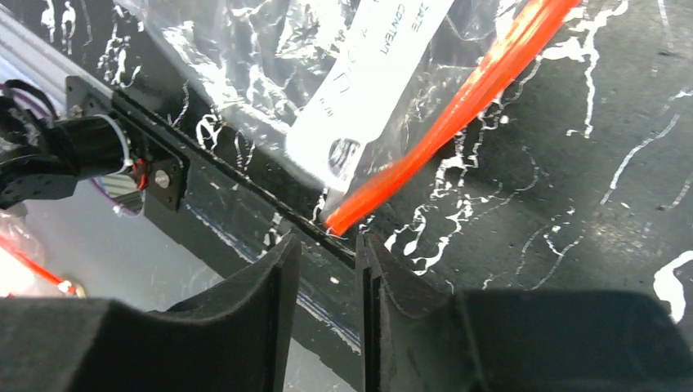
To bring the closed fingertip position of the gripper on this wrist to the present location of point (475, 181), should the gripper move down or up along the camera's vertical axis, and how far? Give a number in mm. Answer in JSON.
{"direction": "up", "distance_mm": 29}

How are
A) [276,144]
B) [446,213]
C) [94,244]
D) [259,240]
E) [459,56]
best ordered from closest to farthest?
[459,56] → [446,213] → [276,144] → [259,240] → [94,244]

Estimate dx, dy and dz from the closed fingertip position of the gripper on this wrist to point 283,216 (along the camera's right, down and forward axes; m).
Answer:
(-0.049, -0.002, 0.171)

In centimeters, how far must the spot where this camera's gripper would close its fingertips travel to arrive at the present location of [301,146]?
7.9

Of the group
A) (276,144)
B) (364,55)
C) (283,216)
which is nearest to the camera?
(364,55)

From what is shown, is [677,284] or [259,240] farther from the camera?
[259,240]

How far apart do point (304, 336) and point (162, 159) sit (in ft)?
0.763

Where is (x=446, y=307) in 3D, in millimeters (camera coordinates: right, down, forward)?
(11, 12, 40)

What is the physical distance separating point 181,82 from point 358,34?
0.213 meters

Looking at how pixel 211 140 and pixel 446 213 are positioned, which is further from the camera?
pixel 211 140

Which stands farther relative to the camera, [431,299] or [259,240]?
[259,240]

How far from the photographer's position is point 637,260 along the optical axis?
0.649 ft

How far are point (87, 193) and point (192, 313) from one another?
0.526 meters

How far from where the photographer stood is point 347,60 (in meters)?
0.194

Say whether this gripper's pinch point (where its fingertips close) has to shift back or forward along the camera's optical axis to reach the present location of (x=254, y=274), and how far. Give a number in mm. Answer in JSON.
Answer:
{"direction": "back", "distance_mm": 54}

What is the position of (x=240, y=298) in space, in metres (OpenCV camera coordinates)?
(-0.023, 0.022, 0.078)

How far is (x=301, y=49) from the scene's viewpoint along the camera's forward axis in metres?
0.256

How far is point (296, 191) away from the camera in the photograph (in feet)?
0.984

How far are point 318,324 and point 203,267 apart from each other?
0.513 feet

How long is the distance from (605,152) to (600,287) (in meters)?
0.083

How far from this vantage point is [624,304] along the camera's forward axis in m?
0.034

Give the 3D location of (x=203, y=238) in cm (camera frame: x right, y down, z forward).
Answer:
(-15.6, 4.2, 38.3)

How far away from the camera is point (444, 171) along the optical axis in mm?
235

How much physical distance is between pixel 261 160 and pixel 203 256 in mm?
155

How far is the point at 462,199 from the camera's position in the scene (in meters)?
0.235

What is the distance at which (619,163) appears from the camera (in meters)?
0.188

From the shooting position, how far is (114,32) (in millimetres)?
348
